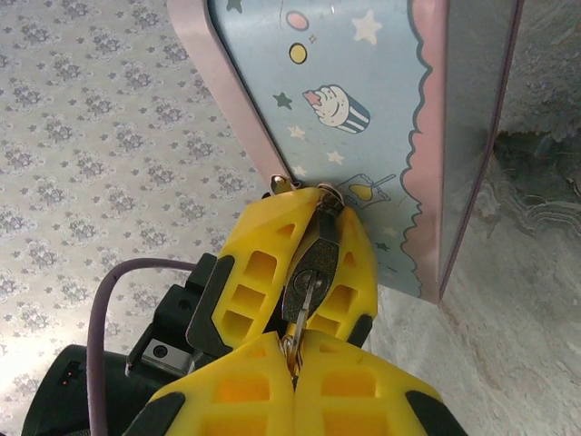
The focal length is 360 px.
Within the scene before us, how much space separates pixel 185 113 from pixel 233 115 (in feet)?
1.94

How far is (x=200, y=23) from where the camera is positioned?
0.09m

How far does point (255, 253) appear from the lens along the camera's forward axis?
4.90 inches

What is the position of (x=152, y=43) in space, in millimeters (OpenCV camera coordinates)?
(-263, -329, 661)

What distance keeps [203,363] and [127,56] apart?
2.264 feet

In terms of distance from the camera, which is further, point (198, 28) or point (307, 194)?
point (307, 194)

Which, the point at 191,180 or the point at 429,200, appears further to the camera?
the point at 191,180

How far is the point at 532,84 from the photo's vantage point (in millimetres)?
201

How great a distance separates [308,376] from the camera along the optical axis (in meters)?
0.07

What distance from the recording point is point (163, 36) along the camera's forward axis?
2.172 feet

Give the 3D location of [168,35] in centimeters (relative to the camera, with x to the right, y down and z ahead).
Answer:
(-23.2, -34.4, 66.2)

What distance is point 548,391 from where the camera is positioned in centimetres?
16.7

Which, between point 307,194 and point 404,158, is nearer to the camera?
point 404,158

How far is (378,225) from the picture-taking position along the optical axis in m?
0.13

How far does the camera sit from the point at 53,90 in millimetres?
650

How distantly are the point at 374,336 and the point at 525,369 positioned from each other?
259 millimetres

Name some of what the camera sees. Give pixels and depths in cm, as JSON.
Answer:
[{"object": "tin", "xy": [363, 109], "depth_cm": 9.0}]

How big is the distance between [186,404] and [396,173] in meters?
0.08
